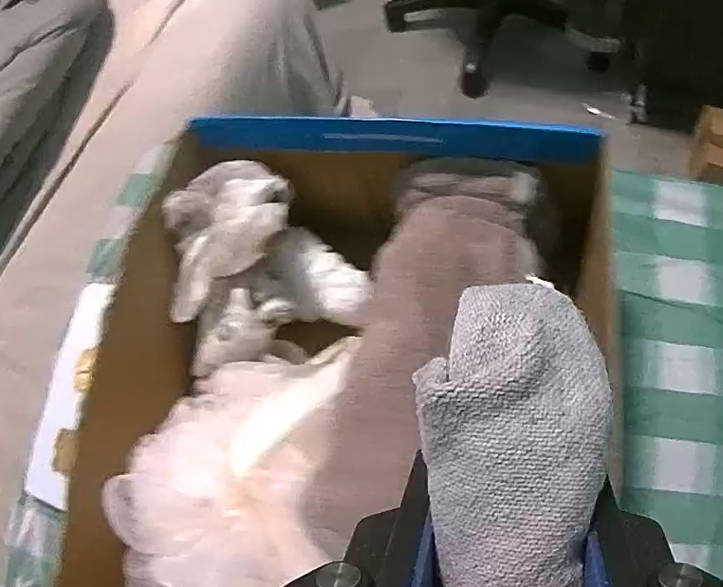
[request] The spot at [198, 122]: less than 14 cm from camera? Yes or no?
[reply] No.
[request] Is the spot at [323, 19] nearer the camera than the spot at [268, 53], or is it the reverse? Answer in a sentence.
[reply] The spot at [268, 53] is nearer.
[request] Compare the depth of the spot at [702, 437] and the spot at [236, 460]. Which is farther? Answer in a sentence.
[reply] It would be the spot at [702, 437].
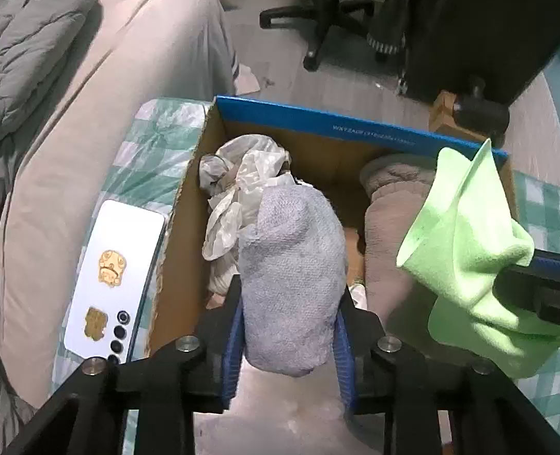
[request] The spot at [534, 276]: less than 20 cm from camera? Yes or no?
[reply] Yes.
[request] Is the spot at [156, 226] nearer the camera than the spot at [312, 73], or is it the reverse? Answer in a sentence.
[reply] The spot at [156, 226] is nearer.
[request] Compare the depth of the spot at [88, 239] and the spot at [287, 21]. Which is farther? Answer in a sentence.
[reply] It would be the spot at [287, 21].
